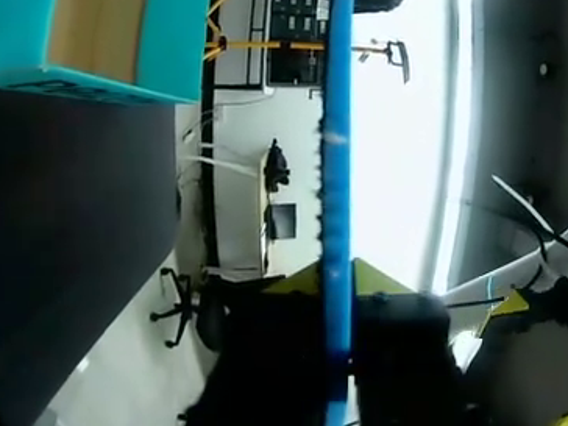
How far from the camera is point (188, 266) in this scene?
2.987m

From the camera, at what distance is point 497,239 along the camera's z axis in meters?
2.977

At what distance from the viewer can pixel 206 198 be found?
3359mm

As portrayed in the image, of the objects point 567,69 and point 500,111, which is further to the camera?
point 500,111

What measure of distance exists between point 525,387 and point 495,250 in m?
1.700

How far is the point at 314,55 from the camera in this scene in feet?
7.879

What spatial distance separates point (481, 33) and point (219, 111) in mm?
2571

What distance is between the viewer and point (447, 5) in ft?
8.038

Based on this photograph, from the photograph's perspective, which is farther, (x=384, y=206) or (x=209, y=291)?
(x=384, y=206)

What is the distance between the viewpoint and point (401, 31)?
101.55 inches

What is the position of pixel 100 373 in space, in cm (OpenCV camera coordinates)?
(-103.6, 94.2, 146.5)

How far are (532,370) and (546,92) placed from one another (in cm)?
290.0

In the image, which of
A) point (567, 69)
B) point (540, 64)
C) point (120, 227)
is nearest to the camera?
point (120, 227)

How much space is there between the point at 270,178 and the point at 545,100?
108.59 inches

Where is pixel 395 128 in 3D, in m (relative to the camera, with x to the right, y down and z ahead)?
(1.044, -0.777, 2.879)

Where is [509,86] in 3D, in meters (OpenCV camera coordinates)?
(2.159, -1.139, 2.439)

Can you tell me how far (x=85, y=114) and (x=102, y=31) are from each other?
0.138 metres

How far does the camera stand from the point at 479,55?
2.261m

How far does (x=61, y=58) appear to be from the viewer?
0.349m

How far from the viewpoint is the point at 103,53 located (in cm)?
44.6

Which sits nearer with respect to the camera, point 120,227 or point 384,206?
point 120,227

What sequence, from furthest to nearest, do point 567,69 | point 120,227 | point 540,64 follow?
1. point 540,64
2. point 567,69
3. point 120,227

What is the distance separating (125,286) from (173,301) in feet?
7.074
